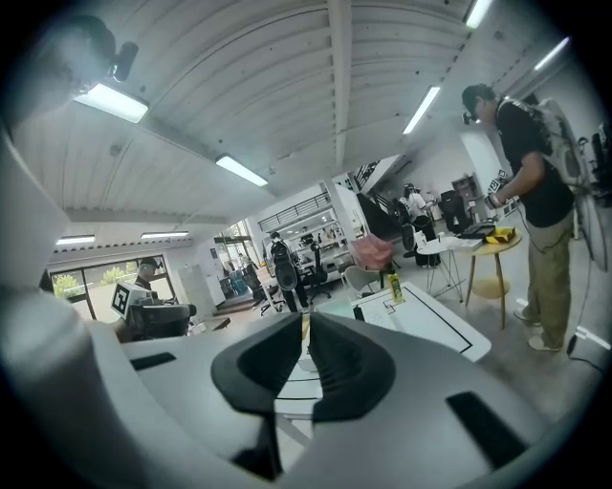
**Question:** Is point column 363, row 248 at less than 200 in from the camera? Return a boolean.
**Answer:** true

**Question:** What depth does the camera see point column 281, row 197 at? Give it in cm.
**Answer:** 398.9 cm

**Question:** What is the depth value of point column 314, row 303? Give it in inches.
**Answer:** 108.0 in

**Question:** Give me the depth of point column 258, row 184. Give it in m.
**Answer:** 2.539 m

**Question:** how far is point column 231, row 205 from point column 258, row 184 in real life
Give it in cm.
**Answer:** 160.2 cm

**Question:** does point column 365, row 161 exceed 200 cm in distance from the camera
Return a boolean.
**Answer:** true

